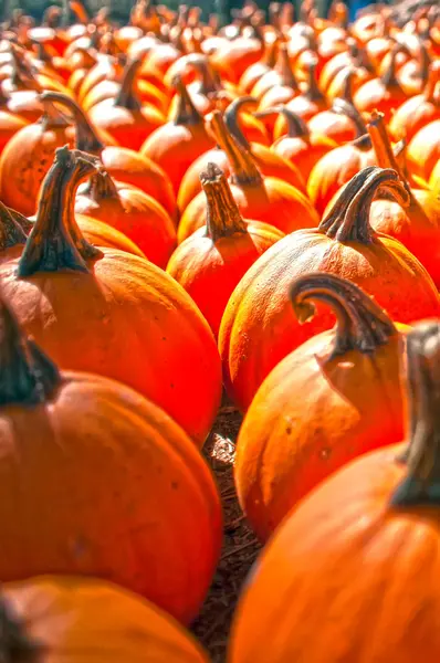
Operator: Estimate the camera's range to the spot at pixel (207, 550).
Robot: Close to 119.5 centimeters.
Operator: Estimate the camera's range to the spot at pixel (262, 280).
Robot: Close to 152.1 centimeters.
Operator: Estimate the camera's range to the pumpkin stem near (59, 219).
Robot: Close to 138.1 centimeters.
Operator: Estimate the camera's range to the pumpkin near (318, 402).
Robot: Close to 123.5 centimeters.
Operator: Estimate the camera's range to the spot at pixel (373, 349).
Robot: Close to 125.1 centimeters.
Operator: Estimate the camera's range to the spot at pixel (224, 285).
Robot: Close to 173.9 centimeters.
